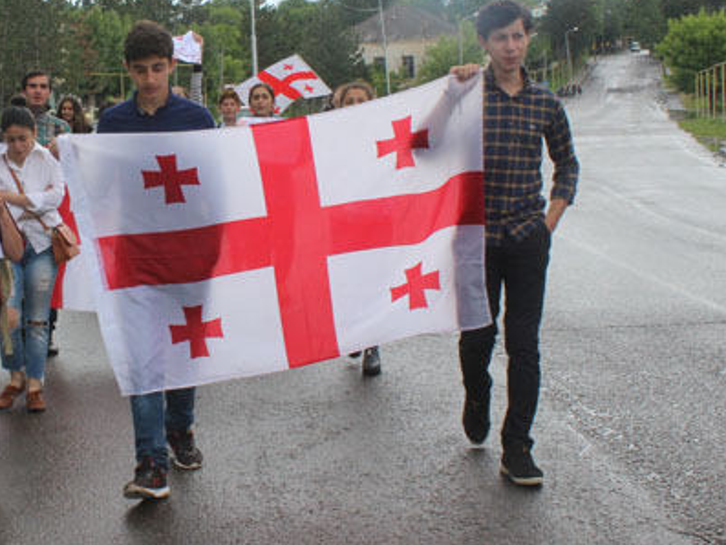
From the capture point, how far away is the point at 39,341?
708 cm

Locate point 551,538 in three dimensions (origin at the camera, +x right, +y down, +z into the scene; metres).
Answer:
(0.72, 1.02, 4.66)

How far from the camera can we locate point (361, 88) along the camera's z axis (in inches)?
312

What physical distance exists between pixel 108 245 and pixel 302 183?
3.21 feet

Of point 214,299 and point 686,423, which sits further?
point 686,423

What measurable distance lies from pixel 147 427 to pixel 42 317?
2.17m

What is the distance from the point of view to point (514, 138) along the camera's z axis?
5546 mm

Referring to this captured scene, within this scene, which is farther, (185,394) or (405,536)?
(185,394)

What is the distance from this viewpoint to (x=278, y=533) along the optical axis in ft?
15.6

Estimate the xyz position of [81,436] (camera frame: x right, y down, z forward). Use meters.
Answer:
(-1.56, 0.91, 6.42)

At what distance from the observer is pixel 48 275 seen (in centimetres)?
714

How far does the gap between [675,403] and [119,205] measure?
10.8 ft

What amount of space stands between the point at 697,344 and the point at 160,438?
14.1 ft

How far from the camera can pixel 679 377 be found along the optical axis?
7.25 m

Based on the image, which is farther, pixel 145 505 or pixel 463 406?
pixel 463 406

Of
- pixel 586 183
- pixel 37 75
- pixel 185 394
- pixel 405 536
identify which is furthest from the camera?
pixel 586 183

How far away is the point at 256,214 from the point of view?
5.43 metres

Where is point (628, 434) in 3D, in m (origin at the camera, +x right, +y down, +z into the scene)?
(1.31, 0.81, 6.11)

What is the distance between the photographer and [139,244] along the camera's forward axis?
17.1ft

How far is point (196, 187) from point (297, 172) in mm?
513

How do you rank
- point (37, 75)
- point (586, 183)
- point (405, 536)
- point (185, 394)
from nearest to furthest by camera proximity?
point (405, 536) → point (185, 394) → point (37, 75) → point (586, 183)

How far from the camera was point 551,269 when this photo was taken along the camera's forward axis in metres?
12.3

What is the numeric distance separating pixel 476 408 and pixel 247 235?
1.46m
